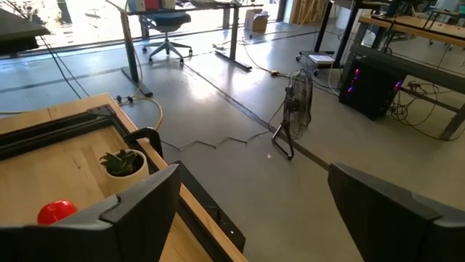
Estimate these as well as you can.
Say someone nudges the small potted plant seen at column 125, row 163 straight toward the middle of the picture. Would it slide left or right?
right

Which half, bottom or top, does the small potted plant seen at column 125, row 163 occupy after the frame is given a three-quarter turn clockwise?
bottom

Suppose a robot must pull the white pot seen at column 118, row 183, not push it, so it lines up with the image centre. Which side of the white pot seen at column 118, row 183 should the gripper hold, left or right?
right

